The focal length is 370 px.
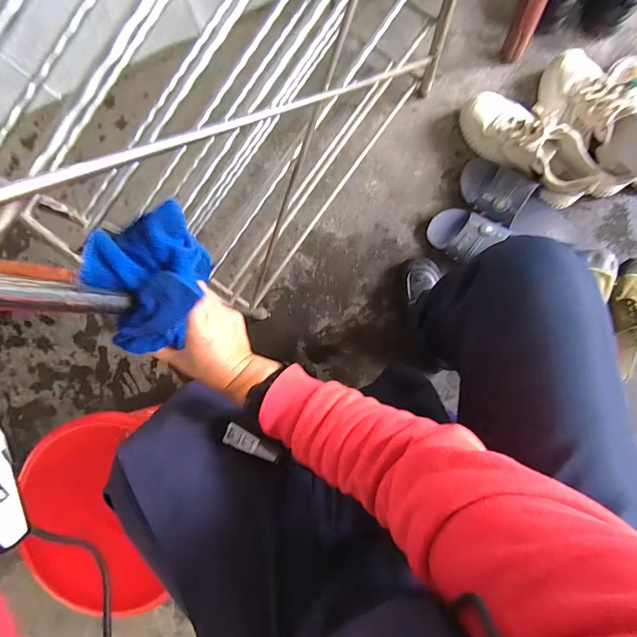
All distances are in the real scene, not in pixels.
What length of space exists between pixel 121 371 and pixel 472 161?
2.920ft

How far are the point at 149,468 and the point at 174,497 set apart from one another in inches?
1.48

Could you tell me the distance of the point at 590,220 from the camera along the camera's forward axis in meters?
0.773

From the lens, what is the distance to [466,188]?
2.557 feet

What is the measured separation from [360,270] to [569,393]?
522 millimetres

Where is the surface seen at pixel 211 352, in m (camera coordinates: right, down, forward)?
(-0.108, 0.035, 0.378)

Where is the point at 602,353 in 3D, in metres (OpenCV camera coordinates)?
(0.256, 0.032, 0.338)

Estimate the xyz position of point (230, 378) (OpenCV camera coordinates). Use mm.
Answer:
(-93, 63, 392)

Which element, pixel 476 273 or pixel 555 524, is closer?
pixel 555 524

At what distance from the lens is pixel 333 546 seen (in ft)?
1.327

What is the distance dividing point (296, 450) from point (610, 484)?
0.276 m

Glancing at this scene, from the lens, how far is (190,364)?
1.264ft

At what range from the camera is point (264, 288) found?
0.783 meters

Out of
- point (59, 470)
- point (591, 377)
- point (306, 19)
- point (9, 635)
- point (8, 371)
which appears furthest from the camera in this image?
point (8, 371)

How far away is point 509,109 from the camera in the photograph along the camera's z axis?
28.18 inches

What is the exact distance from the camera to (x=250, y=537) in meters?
0.364

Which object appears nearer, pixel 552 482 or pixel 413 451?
pixel 552 482

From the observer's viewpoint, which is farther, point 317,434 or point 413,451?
point 317,434

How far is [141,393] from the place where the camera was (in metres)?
0.868

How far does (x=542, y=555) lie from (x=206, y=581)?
303 millimetres

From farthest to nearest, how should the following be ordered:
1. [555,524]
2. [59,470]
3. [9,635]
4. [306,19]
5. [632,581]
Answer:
[59,470], [306,19], [9,635], [555,524], [632,581]

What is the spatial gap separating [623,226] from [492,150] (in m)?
0.317

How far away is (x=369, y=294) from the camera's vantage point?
80.9cm
